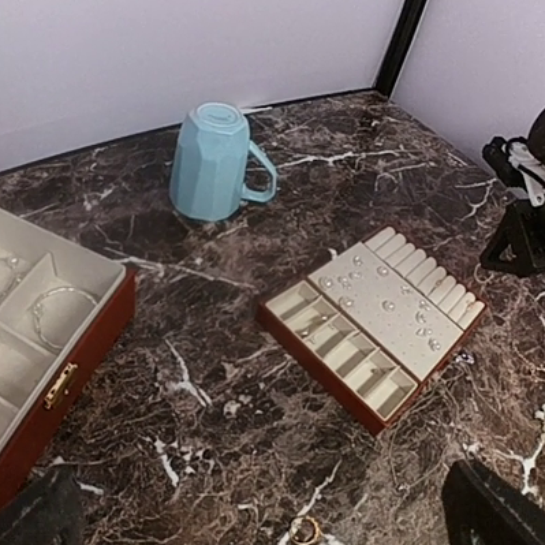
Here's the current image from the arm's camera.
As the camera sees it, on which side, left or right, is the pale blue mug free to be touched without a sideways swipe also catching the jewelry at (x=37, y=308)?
right

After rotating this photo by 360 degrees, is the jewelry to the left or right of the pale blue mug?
left

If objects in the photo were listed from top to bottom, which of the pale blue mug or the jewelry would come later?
the jewelry

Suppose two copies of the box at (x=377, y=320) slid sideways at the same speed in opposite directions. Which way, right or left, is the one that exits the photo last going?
left

